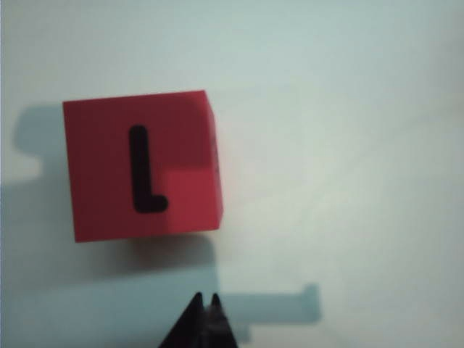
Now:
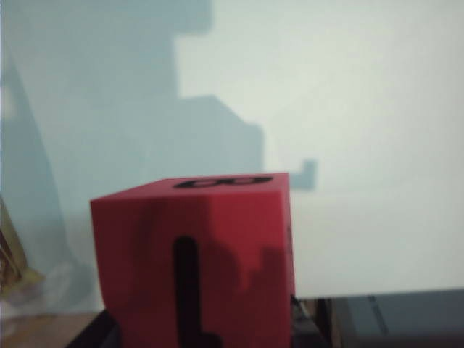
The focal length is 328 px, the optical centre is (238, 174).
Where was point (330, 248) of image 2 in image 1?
out of view
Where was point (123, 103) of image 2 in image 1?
hidden
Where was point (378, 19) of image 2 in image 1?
[334, 157]
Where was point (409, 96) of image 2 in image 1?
[375, 229]
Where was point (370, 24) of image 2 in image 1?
[328, 161]
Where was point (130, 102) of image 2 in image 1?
hidden
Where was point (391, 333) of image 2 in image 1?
out of view
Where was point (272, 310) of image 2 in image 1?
moved
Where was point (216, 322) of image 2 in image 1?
moved
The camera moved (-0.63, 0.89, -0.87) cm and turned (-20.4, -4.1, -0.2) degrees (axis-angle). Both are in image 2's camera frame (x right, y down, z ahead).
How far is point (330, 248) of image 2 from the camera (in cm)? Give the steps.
Match in image 1: out of view, so can't triangulate
Depth ≈ 20.0 cm
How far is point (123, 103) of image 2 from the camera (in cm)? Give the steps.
Match in image 1: hidden, so can't triangulate
Depth ≈ 17.9 cm
